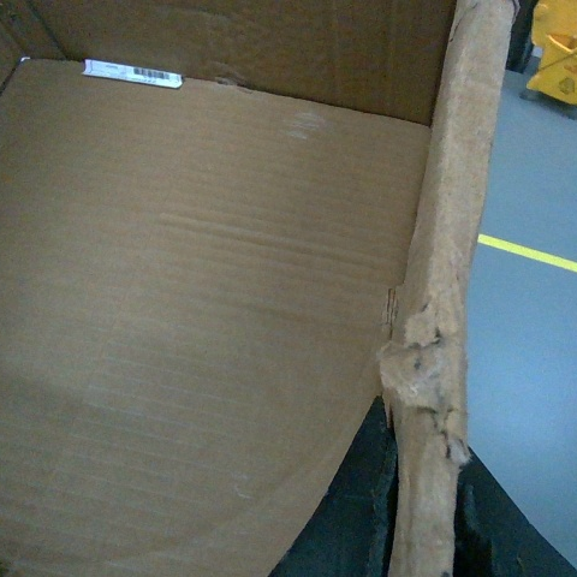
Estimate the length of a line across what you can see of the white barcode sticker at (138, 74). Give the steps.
Real size ≈ 6.7 cm
Edge pixels: (85, 67), (182, 81)
Apparent size = √((182 − 85)² + (81 − 67)²) = 98 px
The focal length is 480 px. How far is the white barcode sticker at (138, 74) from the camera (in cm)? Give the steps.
Depth = focal length × real size / apparent size = 480 × 6.7 / 98 = 32.8 cm
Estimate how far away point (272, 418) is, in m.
0.23
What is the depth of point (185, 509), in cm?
21.8
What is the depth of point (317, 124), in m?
0.30
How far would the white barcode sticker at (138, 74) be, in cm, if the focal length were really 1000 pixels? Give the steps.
Depth = focal length × real size / apparent size = 1000 × 6.7 / 98 = 68.4 cm
